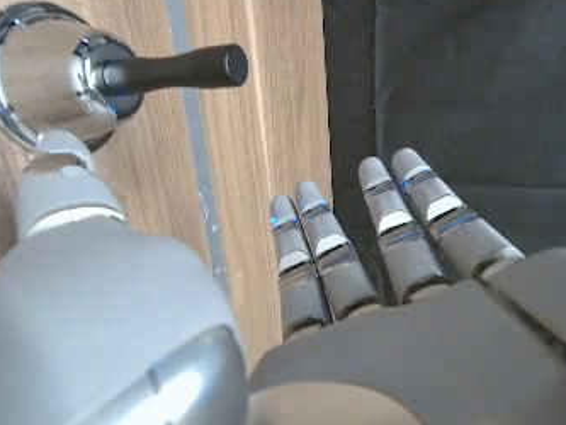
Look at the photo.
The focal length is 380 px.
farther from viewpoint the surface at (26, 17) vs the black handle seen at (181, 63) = The surface at (26, 17).
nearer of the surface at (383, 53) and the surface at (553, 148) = The surface at (553, 148).
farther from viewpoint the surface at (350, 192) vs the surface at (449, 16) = The surface at (350, 192).
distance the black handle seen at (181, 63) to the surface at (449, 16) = 383 millimetres.
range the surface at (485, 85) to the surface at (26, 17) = 433 millimetres.
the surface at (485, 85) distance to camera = 426 millimetres.
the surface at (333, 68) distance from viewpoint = 520 millimetres.
